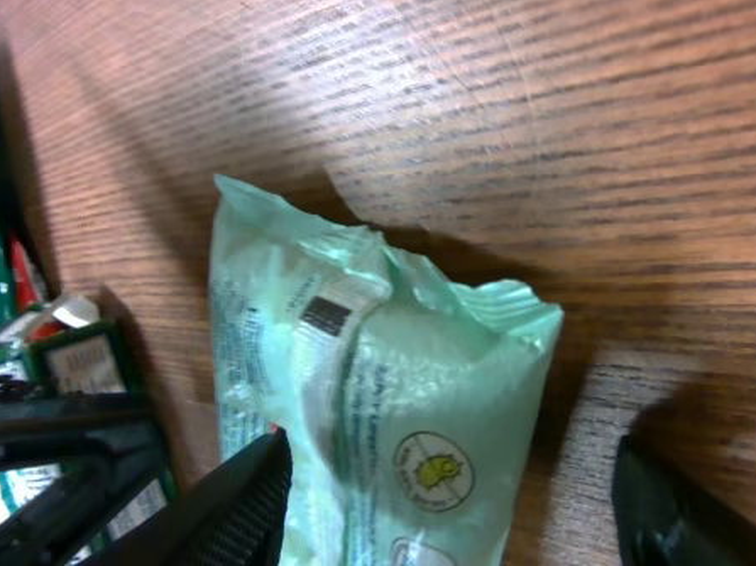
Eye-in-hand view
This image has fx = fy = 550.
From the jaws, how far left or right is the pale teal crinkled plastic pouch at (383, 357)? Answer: Left 11 millimetres
